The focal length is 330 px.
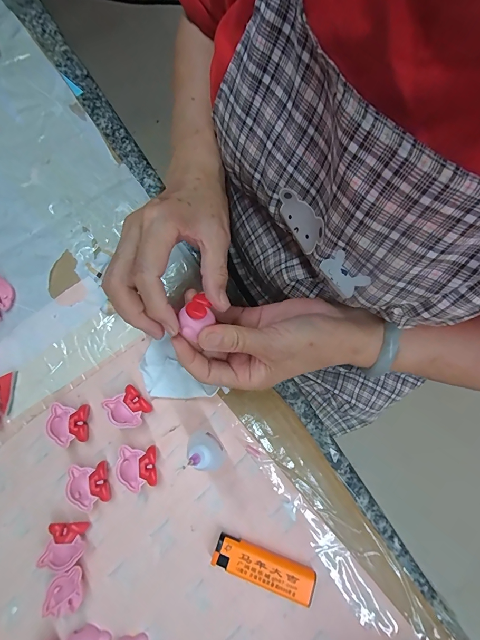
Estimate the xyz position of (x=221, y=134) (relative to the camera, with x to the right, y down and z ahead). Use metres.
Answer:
(-0.015, -0.147, 0.261)

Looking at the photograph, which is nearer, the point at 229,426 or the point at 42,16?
the point at 229,426

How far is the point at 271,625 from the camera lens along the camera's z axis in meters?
0.255

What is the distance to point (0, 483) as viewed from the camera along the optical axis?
11.47 inches

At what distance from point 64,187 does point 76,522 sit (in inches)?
13.28

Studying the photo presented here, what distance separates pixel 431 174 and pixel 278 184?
11.0cm

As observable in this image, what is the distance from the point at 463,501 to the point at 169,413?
137.5cm

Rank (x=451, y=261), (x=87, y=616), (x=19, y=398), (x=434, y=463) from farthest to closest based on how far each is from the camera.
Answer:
(x=434, y=463), (x=19, y=398), (x=87, y=616), (x=451, y=261)

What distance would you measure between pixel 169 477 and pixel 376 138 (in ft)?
0.946

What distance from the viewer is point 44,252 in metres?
0.347

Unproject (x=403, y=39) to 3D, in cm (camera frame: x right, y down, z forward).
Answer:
(7.7, -13.3, 15.6)

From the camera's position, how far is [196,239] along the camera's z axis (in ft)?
0.797

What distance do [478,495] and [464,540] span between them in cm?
16.6

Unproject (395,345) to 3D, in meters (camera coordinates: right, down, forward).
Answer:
(0.121, 0.019, 0.257)

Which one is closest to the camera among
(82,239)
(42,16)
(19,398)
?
(19,398)

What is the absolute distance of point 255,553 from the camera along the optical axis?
261mm

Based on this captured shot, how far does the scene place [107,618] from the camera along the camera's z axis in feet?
0.859

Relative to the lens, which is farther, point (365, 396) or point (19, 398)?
point (365, 396)

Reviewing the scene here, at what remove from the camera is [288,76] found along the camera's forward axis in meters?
0.202

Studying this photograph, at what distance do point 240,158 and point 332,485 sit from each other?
27.9 cm

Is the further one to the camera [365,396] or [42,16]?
[42,16]

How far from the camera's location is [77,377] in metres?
0.312

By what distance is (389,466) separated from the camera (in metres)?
1.404
